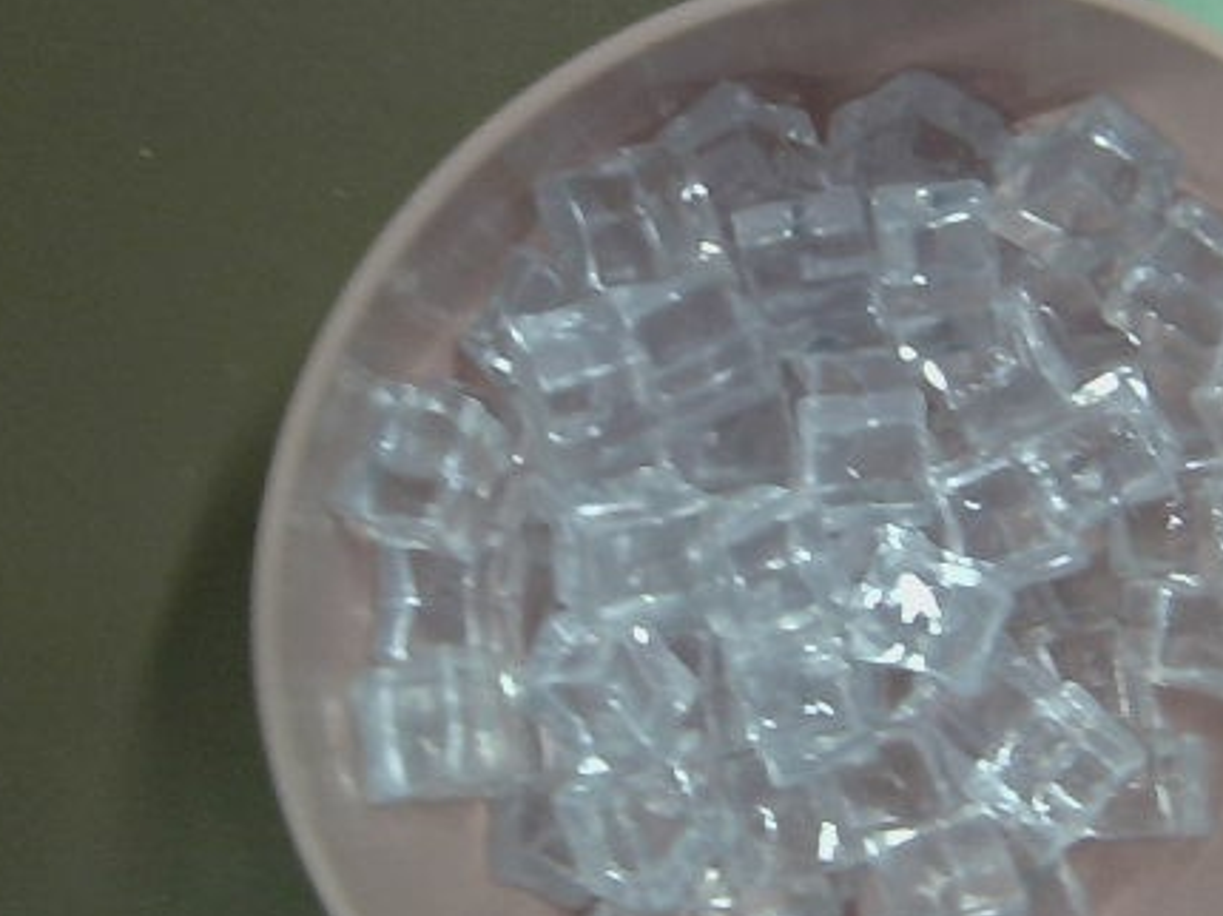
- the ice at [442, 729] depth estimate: 8.7 in
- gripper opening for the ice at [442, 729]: 1.1 in
